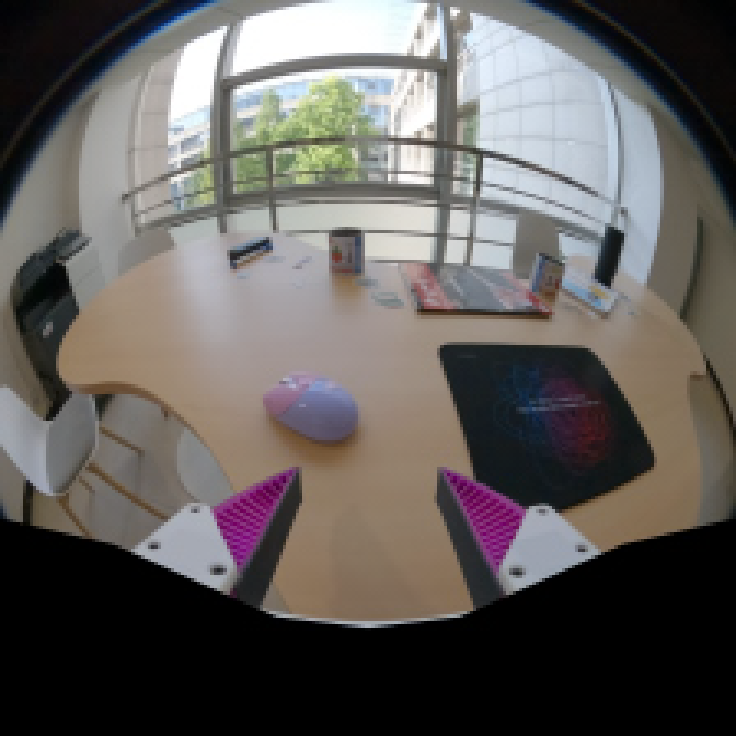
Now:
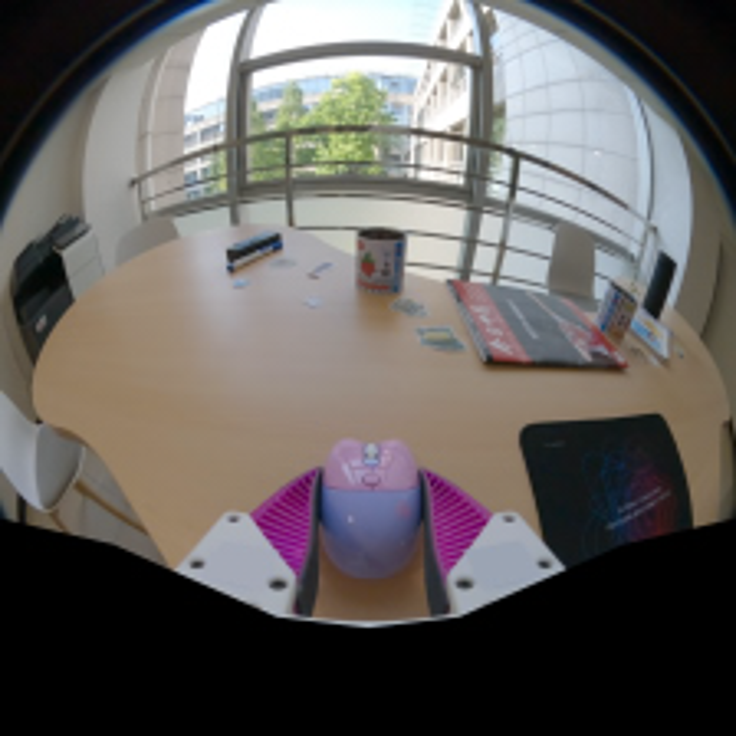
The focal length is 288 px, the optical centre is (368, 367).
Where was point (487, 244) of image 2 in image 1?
[457, 238]
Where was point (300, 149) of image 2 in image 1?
[280, 155]
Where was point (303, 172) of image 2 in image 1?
[285, 181]
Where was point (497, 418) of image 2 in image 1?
[422, 341]
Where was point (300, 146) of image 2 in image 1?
[280, 152]
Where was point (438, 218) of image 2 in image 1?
[411, 217]
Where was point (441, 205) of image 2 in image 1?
[413, 205]
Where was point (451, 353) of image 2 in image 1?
[395, 308]
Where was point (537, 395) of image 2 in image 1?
[457, 330]
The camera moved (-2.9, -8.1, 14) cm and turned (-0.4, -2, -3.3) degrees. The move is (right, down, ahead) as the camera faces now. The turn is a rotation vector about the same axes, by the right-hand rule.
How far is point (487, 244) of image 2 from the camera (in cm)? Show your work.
In image 1: (457, 238)
Lens distortion: too large to triangulate
Estimated depth: about 154.9 cm
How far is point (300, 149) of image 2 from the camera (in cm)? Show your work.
In image 1: (280, 155)
Lens distortion: too large to triangulate
Estimated depth: about 125.7 cm
